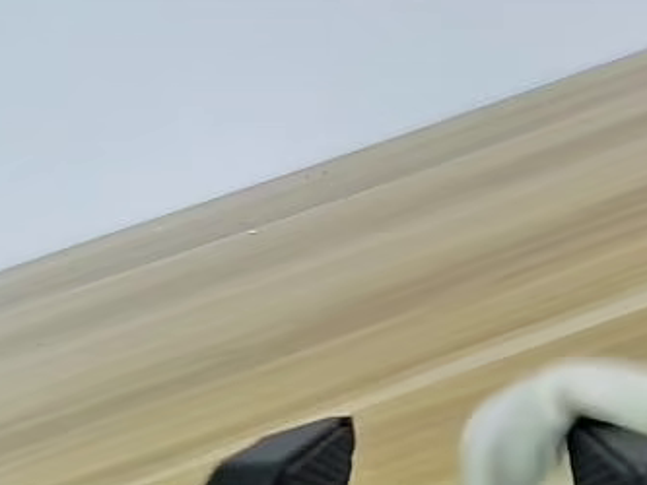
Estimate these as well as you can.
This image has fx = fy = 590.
Give an estimate of the distance between the surface at column 451, row 171 and the surface at column 317, row 396. In millimeters, please. 224mm
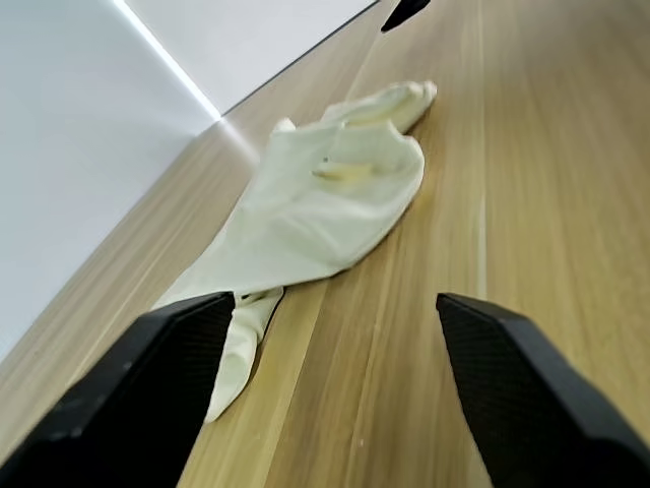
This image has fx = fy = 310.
Give an estimate of the distance between the surface at column 166, row 143 and the surface at column 368, row 418. In millimeters, please. 852mm
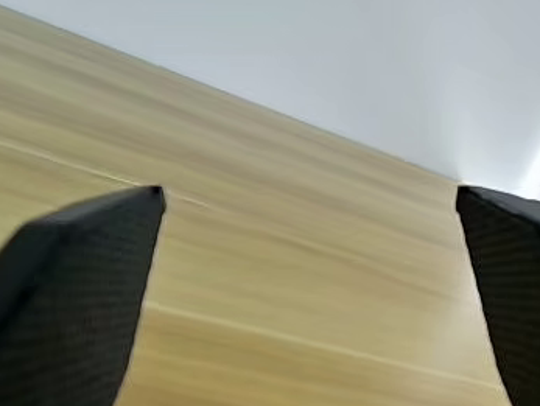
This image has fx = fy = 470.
Give an estimate of the distance between the surface at column 517, row 333 and the surface at column 255, row 265. In millimeters, please. 224mm
